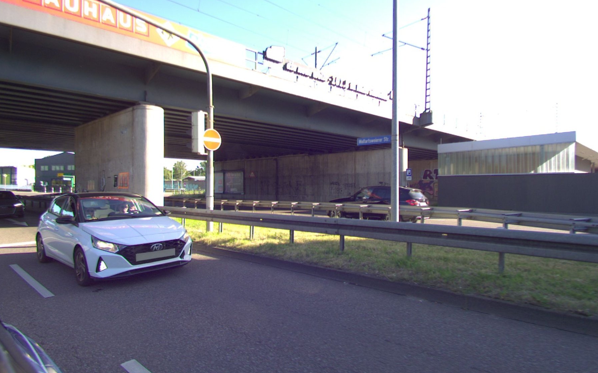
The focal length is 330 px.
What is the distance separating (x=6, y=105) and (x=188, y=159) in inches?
1023

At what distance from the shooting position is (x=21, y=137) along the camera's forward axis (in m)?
24.0

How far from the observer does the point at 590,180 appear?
19.8 m

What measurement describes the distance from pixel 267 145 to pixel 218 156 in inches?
362

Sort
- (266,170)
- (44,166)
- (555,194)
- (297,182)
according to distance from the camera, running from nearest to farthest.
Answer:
1. (555,194)
2. (297,182)
3. (266,170)
4. (44,166)

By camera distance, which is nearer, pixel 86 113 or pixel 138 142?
pixel 138 142

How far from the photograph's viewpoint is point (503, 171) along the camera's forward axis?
22762mm

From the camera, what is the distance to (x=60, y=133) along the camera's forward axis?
22.6 meters

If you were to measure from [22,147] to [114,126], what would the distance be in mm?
21321

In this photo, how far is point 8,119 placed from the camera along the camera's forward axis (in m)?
18.9

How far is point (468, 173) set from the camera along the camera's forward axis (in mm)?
24225

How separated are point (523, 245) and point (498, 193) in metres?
21.8

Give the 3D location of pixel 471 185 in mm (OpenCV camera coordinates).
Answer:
(12431, -61, 24050)

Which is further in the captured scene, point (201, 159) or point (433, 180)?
point (201, 159)

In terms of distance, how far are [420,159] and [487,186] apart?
63.0 feet

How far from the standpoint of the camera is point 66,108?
16158 millimetres

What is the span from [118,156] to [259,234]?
32.6 feet

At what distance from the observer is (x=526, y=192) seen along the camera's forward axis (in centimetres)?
2190

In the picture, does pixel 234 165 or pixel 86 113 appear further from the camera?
pixel 234 165

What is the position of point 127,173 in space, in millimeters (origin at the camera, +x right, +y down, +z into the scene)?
(-7363, -543, 14353)

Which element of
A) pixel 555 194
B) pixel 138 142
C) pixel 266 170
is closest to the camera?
pixel 138 142

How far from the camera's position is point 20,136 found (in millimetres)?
23670

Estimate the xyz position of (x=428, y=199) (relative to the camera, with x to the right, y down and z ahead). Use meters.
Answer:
(4.88, 0.48, 12.60)
